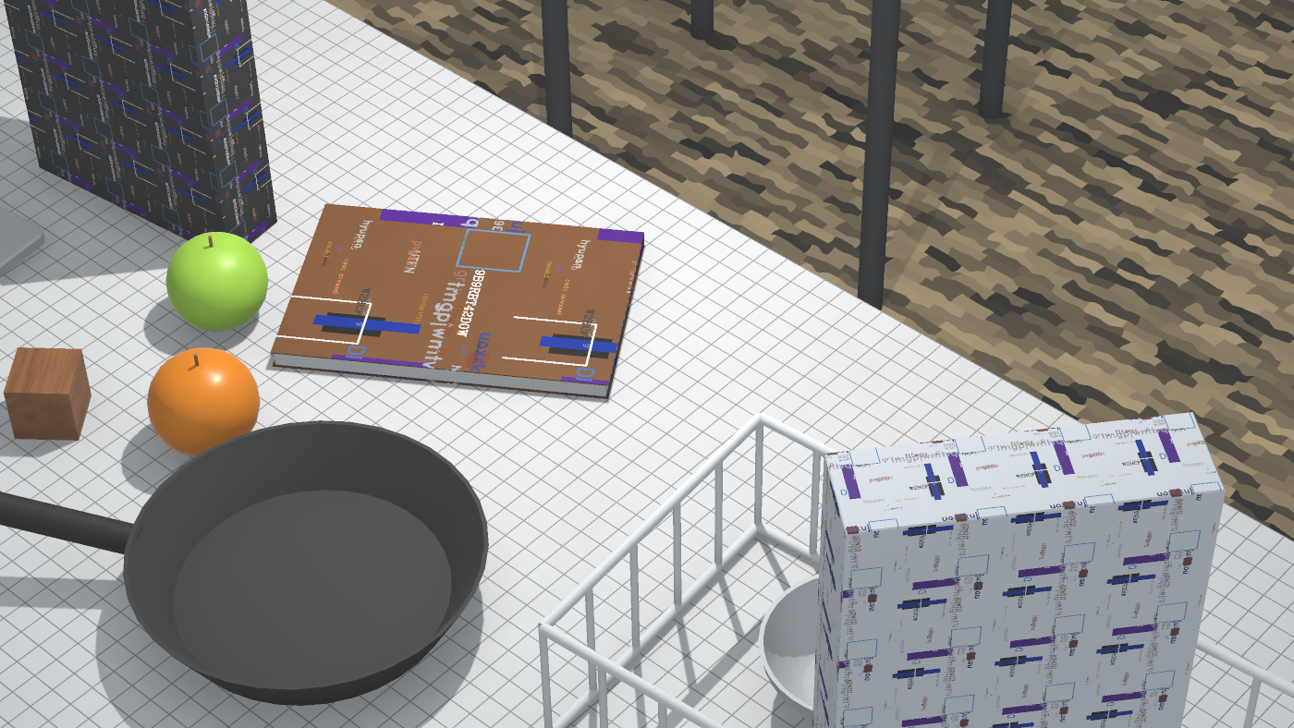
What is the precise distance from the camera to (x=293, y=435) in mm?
1891

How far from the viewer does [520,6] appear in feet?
11.334

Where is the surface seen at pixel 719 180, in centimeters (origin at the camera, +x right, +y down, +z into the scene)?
(8.5, -21.4, 320.1)

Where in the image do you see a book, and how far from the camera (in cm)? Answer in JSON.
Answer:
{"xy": [461, 301], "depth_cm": 202.5}

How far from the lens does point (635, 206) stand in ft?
6.965

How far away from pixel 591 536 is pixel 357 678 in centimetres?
22.1

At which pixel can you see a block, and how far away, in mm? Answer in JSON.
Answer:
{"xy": [47, 394], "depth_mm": 1914}

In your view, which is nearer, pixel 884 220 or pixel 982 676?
pixel 982 676

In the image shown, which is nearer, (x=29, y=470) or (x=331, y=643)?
(x=331, y=643)

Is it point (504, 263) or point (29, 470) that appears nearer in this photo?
point (29, 470)

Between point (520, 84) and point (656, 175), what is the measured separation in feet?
0.790

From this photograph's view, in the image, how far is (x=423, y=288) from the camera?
203.6cm

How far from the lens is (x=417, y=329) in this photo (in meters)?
2.003

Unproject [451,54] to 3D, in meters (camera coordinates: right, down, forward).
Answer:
(-0.241, -0.381, 3.384)

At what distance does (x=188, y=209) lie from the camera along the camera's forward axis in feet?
6.804

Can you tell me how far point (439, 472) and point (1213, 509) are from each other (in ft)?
1.934

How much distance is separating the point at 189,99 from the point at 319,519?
0.334 meters

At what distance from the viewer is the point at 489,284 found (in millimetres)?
2038

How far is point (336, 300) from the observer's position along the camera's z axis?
2027 mm
